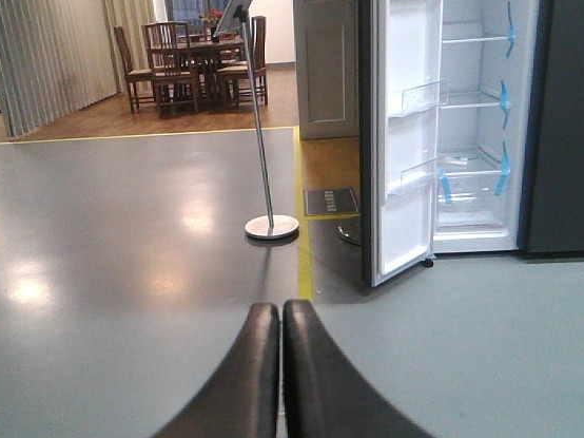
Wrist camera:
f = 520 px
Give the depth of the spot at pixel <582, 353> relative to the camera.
Maybe 1567 millimetres.
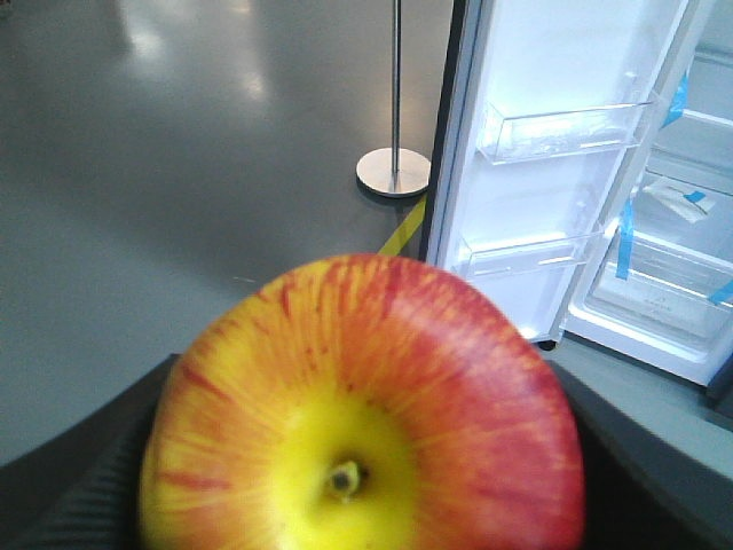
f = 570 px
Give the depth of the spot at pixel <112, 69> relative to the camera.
Maybe 2558 millimetres.
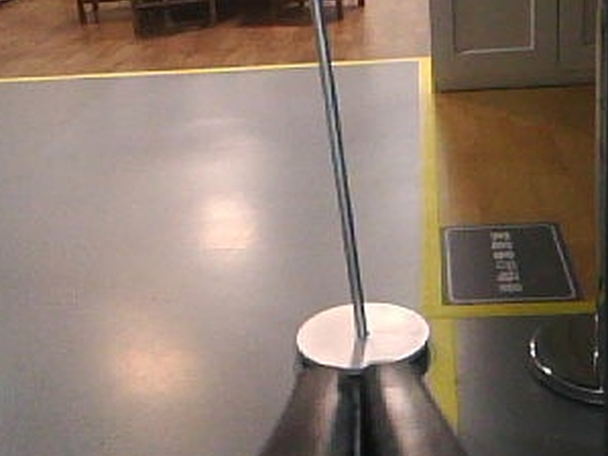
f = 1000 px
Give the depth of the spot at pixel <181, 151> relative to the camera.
Maybe 3451 millimetres.
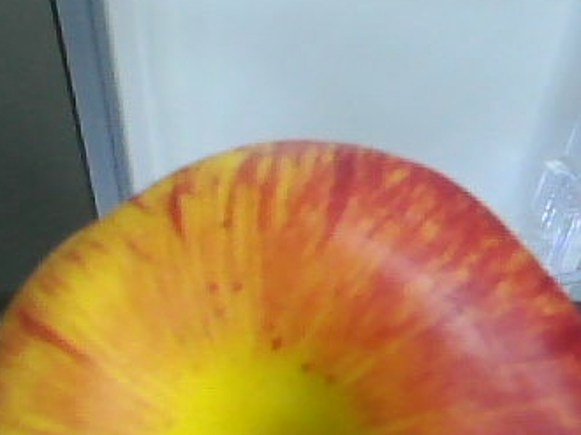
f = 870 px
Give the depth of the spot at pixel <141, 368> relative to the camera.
Maybe 89 millimetres.
